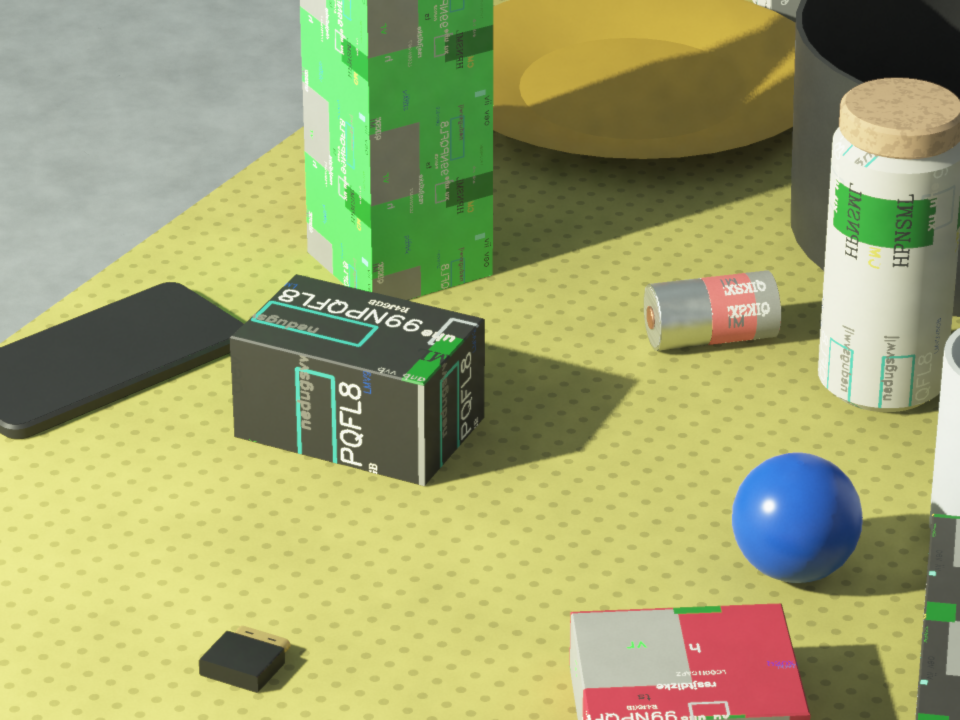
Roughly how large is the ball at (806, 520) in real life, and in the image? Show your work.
Actual size ≈ 5.6 cm
Opposite edges: (735, 497), (858, 538)
Apparent size = √((858 - 735)² + (538 - 497)²) = 130 px
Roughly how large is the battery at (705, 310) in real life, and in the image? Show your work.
Actual size ≈ 6.6 cm
Opposite edges: (644, 318), (779, 302)
Apparent size = √((779 - 644)² + (318 - 302)²) = 136 px
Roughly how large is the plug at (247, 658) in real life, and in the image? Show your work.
Actual size ≈ 3.1 cm
Opposite edges: (211, 647), (279, 668)
Apparent size = √((279 - 211)² + (668 - 647)²) = 71 px
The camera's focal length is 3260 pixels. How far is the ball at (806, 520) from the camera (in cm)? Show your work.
Depth = focal length × actual size / apparent size = 3260 × 5.6 / 130 = 140.4 cm
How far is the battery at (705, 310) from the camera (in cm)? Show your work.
Depth = focal length × actual size / apparent size = 3260 × 6.6 / 136 = 158.2 cm
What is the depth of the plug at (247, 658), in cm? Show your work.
Depth = focal length × actual size / apparent size = 3260 × 3.1 / 71 = 142.3 cm
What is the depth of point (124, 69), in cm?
356.0
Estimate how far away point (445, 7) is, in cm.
156.5
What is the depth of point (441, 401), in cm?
148.6
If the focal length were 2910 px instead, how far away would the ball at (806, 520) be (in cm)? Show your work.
Depth = focal length × actual size / apparent size = 2910 × 5.6 / 130 = 125.4 cm
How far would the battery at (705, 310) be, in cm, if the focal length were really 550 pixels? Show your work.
Depth = focal length × actual size / apparent size = 550 × 6.6 / 136 = 26.7 cm
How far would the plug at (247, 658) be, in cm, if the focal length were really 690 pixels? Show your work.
Depth = focal length × actual size / apparent size = 690 × 3.1 / 71 = 30.1 cm
